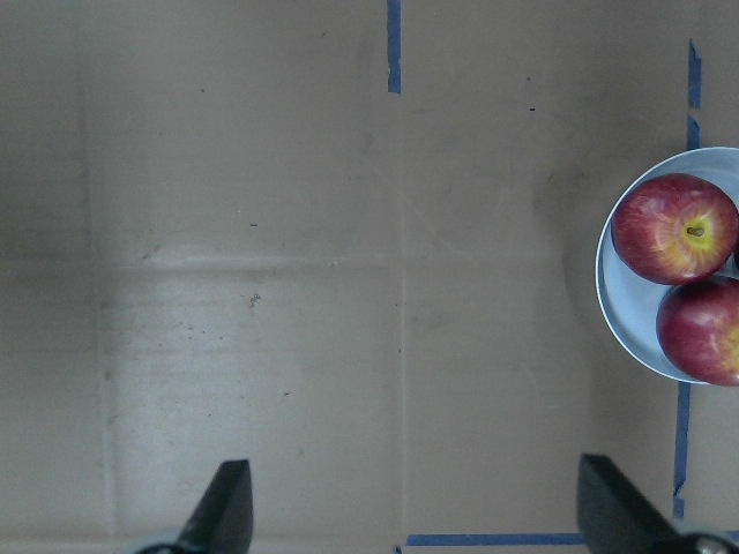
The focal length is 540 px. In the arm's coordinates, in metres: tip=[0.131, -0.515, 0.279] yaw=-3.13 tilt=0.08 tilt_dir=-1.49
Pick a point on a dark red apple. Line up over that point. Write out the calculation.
Dark red apple: pixel (676, 224)
Where the gripper would land: (391, 340)
Gap right in the picture: about 0.192 m
Gap up in the picture: about 0.085 m
Picture right, in the arm's axes = (cos(yaw), sin(yaw)) = (cos(-3.13), sin(-3.13)) = (-1.000, -0.012)
Picture up, in the arm's axes = (-sin(yaw), cos(yaw)) = (0.012, -1.000)
Move = gap right * picture right + gap up * picture up = 0.192 * (-1.000, -0.012) + 0.085 * (0.012, -1.000) = (-0.191, -0.087) m
New position = tip + move = (0.131, -0.515) + (-0.191, -0.087) = (-0.060, -0.602) m
Distance to move = sqrt((-0.191)^2 + (-0.087)^2) = 0.210 m
Lined up already (within 0.02 m)? 0.210 >= 0.02, so no
